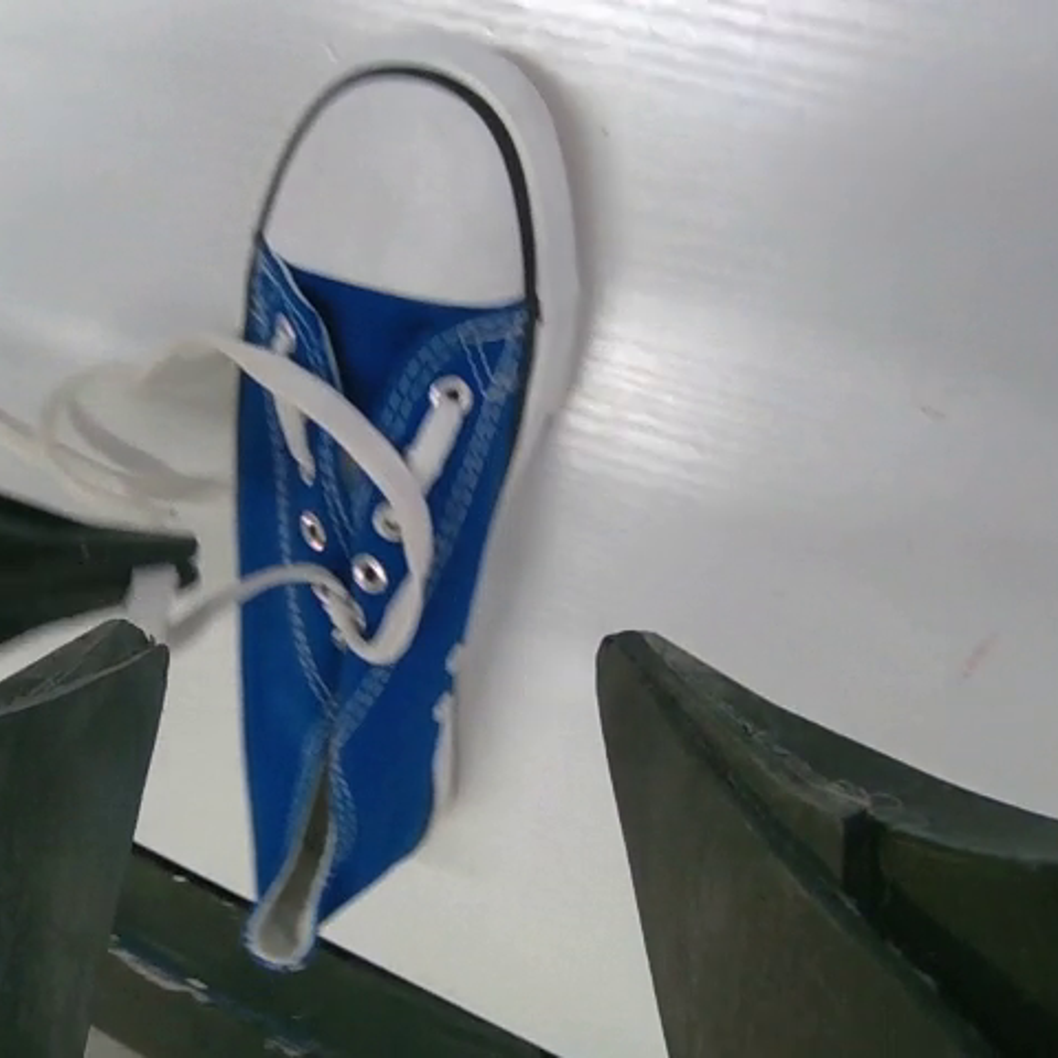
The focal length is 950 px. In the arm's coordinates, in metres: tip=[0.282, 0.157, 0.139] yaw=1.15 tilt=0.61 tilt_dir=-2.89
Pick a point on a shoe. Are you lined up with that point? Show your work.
Shoe: at (408, 347)
Going straight down, the gripper lands at: (572, 422)
Offset right in the picture ≈ -0.031 m
Offset up in the picture ≈ 0.027 m
Picture right, in the arm's axes = (cos(yaw), sin(yaw)) = (cos(1.15), sin(1.15)) = (0.408, 0.913)
Picture up, in the arm's axes = (-sin(yaw), cos(yaw)) = (-0.913, 0.408)
Move = offset right × picture right + offset up × picture up = -0.031 × (0.408, 0.913) + 0.027 × (-0.913, 0.408) = (-0.037, -0.017) m
Goal = tip + move = (0.282, 0.157) + (-0.037, -0.017) = (0.245, 0.140) m
Distance to move = √((-0.037)² + (-0.017)²) = 0.041 m
Lined up (within 0.02 m)? 0.041 ≥ 0.02, so no
